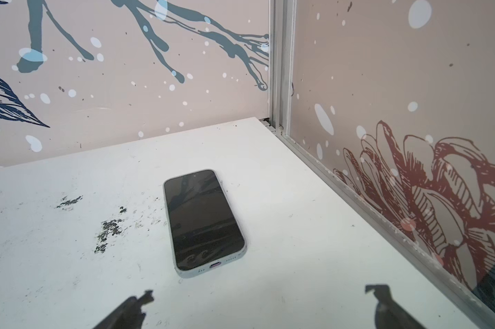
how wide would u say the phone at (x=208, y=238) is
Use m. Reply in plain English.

The width across the phone at (x=208, y=238) works out to 0.070 meters.

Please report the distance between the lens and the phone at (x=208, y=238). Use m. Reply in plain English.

The estimated depth of the phone at (x=208, y=238) from the camera is 0.249 meters.

